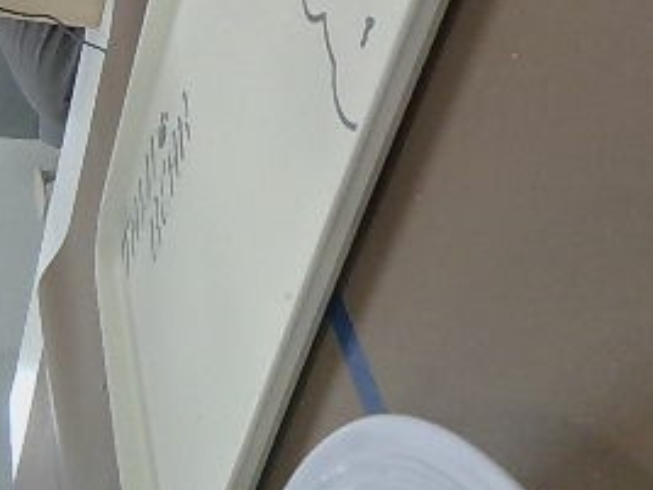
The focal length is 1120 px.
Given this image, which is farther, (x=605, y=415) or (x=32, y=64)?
(x=32, y=64)

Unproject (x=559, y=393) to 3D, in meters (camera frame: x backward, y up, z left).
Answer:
(-0.229, -0.030, -0.047)

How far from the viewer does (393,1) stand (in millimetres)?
309

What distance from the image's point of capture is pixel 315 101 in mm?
361

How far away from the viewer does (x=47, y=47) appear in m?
1.592

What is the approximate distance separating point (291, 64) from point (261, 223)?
0.189 ft

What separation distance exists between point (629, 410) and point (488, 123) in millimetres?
82

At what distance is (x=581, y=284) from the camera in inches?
8.78

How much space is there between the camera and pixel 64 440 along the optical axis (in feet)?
2.432

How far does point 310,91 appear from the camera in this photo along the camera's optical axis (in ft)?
1.203

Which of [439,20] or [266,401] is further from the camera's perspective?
[266,401]

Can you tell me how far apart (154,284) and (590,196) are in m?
0.355

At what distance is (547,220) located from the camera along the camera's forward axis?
23.6 cm

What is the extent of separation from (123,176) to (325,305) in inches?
11.91

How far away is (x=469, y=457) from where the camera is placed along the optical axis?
0.189 metres

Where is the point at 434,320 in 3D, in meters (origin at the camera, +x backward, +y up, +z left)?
(-0.281, -0.019, -0.027)

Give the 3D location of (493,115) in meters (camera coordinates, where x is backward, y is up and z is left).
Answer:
(-0.259, 0.030, -0.039)

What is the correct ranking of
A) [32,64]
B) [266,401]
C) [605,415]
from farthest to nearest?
[32,64], [266,401], [605,415]

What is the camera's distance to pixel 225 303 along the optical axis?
0.437m

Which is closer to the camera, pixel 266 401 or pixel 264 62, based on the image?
pixel 266 401

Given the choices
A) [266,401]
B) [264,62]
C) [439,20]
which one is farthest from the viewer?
[264,62]

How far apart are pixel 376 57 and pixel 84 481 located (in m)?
0.435

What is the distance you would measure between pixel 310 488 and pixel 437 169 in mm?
86
